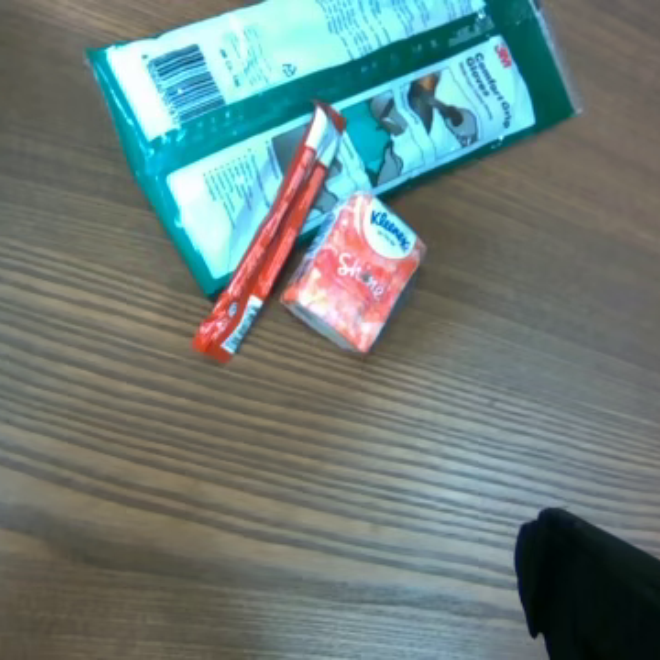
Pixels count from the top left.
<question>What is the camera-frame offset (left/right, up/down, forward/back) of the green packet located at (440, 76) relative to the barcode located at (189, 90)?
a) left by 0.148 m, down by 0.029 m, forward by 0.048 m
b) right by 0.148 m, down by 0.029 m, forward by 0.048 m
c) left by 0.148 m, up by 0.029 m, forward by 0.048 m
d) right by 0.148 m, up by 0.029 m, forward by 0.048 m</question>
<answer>d) right by 0.148 m, up by 0.029 m, forward by 0.048 m</answer>
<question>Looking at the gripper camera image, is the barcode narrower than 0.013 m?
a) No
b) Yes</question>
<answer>a) No</answer>
